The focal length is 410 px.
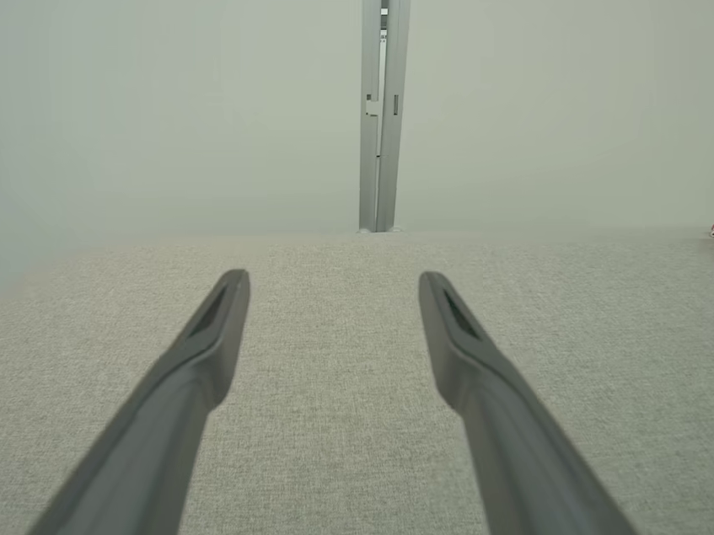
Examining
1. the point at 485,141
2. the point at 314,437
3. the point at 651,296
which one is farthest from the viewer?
the point at 485,141

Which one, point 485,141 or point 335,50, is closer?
point 335,50

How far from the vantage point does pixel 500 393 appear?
7.5 cm

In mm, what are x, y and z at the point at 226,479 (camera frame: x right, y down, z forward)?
(-73, 118, 222)

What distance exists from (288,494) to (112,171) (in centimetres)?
74.0

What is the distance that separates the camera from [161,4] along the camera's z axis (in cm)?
62.8

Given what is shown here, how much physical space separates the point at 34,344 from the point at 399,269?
337 mm

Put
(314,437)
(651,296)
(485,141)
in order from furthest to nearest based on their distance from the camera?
(485,141), (651,296), (314,437)

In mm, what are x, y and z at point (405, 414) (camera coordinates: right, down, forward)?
(30, 93, 263)

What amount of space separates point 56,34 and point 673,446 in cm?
92.5

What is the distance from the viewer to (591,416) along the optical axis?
26.8cm

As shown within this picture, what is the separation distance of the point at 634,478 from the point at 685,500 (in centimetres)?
2.5

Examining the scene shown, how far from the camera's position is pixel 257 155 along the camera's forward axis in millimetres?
764

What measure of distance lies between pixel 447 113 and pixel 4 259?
946mm

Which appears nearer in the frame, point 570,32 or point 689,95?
point 570,32

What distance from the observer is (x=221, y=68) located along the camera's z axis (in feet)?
2.255

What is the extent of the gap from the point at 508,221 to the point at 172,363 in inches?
35.96

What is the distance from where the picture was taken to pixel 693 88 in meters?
0.818

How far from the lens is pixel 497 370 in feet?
0.259

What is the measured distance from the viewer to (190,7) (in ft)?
2.089

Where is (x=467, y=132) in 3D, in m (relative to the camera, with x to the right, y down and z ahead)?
(0.210, -0.259, 0.801)

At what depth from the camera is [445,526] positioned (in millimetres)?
210

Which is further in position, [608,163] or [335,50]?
[608,163]
